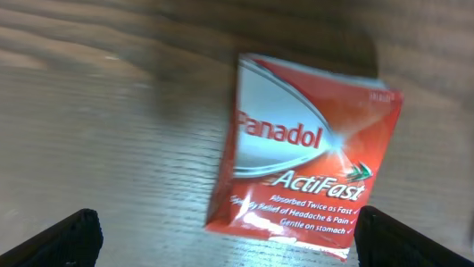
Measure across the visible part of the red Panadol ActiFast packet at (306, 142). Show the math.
True span ≈ 7.8 cm
Opposite edges: (285, 242), (322, 71)
Span in the image = sqrt((322 - 285)^2 + (242 - 71)^2) = 175 px
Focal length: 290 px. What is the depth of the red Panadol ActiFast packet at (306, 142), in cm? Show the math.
Depth = focal length * true span / span in the image = 290 * 7.8 / 175 = 12.9 cm
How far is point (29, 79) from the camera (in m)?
0.161
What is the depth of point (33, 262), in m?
0.064
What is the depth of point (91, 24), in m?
0.153
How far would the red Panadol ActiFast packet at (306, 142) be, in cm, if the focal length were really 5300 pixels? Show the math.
Depth = focal length * true span / span in the image = 5300 * 7.8 / 175 = 236.2 cm
